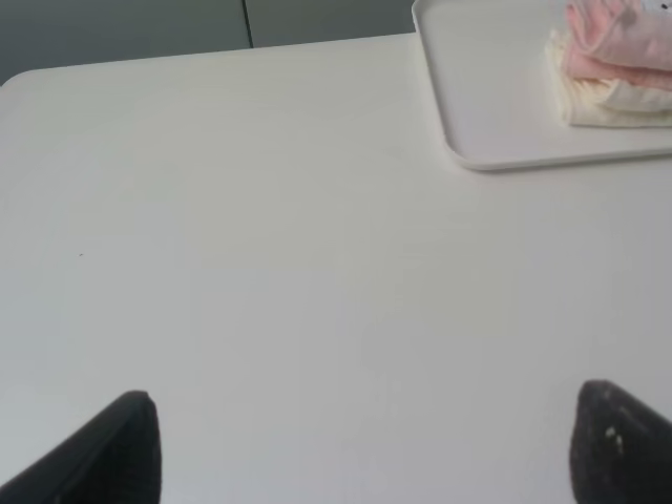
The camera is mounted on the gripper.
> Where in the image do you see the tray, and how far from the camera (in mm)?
(494, 117), 570mm
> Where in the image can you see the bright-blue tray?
I can't find the bright-blue tray in this picture.
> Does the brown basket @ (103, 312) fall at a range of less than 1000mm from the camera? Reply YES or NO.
I can't find the brown basket in this picture.
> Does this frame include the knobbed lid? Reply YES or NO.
NO.
